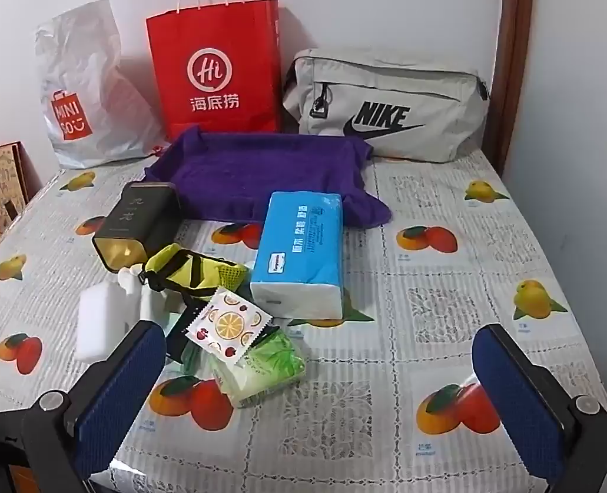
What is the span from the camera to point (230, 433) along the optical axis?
0.928 feet

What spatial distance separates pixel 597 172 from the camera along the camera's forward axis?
43.4 centimetres

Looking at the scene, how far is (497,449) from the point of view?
0.822 feet

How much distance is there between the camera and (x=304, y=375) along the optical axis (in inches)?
12.84

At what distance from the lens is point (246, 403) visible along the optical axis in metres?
0.305

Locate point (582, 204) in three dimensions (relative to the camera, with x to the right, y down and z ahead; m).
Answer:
(0.478, -0.063, 0.485)

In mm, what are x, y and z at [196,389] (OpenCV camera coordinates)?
(-102, 136, 316)

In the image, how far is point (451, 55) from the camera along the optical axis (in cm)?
65.8

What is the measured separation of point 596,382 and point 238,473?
14.47 inches

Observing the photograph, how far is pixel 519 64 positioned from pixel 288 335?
0.716 m

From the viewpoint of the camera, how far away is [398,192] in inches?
21.49

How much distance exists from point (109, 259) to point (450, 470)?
0.444 meters

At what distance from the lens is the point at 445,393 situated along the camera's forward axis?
29.7cm

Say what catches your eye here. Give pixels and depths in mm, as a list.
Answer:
- Miniso plastic bag (82, 97): 523 mm
- black-gold tin (138, 226): 404 mm
- blue tissue pack (300, 253): 366 mm
- purple fabric tray (253, 173): 594 mm
- fruit-print packet (229, 320): 335 mm
- white sponge block (104, 317): 313 mm

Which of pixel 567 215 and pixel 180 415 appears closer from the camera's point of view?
pixel 180 415

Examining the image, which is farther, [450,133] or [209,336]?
[450,133]

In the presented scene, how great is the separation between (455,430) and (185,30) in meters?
0.695

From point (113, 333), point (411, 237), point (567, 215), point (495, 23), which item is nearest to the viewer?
point (113, 333)
